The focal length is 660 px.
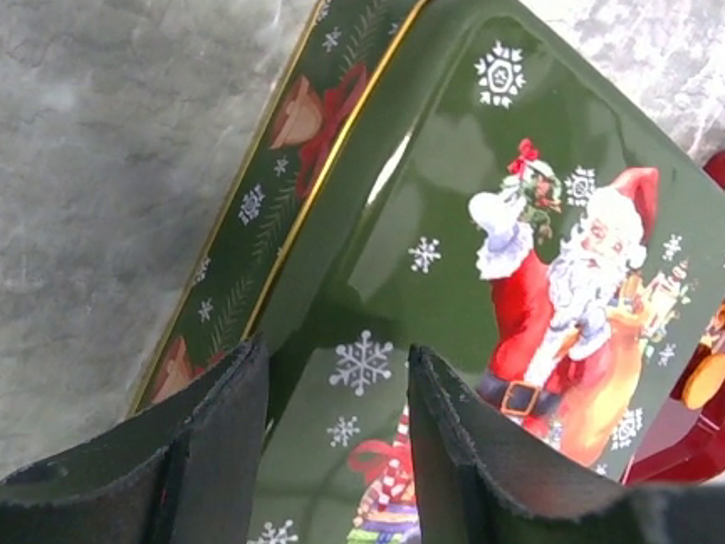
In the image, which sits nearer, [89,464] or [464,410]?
[89,464]

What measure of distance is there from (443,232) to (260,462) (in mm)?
70

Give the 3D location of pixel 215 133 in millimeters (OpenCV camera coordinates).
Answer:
(-41, -38, 183)

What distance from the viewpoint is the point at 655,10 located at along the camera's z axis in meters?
0.269

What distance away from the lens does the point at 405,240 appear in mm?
153

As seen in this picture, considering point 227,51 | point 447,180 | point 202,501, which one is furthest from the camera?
point 227,51

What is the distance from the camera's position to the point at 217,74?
17.7cm

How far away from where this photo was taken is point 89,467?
0.077 m

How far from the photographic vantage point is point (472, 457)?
8.2 cm

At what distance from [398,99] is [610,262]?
0.091 meters

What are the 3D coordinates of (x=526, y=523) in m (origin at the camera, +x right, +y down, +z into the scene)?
(0.011, 0.017, 0.044)

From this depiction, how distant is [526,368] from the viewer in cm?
19.5

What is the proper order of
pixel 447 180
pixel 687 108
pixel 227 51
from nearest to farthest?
1. pixel 447 180
2. pixel 227 51
3. pixel 687 108

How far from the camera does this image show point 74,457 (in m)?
0.082

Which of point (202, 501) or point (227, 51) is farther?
point (227, 51)

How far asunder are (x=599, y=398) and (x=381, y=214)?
0.121m

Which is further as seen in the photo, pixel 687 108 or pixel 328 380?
pixel 687 108

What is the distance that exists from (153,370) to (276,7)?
0.362 feet

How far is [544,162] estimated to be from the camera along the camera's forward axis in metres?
0.168

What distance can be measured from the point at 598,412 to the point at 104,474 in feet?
0.620

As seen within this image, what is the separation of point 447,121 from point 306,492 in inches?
3.82

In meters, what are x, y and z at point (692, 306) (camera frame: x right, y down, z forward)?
(0.119, 0.012, 0.235)

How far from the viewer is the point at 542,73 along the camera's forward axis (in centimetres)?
15.7
